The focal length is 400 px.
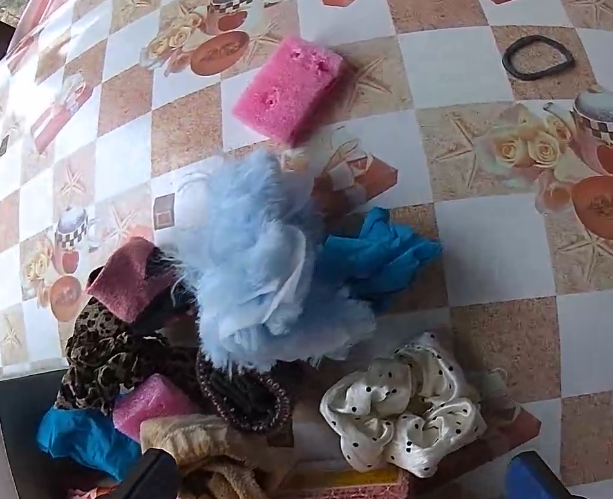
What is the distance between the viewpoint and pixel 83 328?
24.9cm

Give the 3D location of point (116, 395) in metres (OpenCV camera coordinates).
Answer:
(-0.119, 0.083, 0.212)

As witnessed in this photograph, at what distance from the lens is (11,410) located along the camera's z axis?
0.703 ft

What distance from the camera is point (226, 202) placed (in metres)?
0.18

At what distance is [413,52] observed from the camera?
243mm

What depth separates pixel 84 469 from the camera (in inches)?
9.42

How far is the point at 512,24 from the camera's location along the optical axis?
8.83 inches

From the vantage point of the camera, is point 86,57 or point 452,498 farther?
point 86,57

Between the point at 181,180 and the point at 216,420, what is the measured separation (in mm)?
177

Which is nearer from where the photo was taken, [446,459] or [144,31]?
[446,459]

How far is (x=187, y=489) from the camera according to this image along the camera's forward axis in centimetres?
15.6

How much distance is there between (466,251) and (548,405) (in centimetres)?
10.6

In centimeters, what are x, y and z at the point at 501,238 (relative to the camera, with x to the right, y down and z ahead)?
(11.3, -1.1, 21.4)

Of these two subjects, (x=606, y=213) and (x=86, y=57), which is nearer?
(x=606, y=213)

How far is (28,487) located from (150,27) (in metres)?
0.40

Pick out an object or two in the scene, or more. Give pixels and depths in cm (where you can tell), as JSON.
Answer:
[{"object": "black hair ring", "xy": [539, 59]}, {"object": "white dotted scrunchie", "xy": [404, 410], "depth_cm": 19.1}]

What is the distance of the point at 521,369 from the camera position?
0.20m

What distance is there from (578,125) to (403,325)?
0.579 feet
